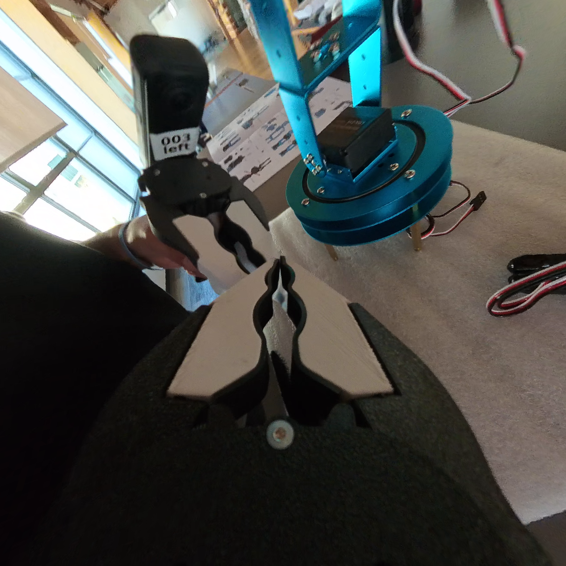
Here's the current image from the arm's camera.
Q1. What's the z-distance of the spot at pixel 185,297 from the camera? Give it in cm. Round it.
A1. 228 cm

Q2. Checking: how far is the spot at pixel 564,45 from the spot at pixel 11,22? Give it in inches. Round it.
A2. 204 in

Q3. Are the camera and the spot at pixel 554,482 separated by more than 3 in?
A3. yes

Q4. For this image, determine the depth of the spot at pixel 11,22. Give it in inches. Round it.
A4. 110 in

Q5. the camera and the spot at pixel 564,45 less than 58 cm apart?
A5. yes

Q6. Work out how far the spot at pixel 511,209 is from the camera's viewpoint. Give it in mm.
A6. 178 mm

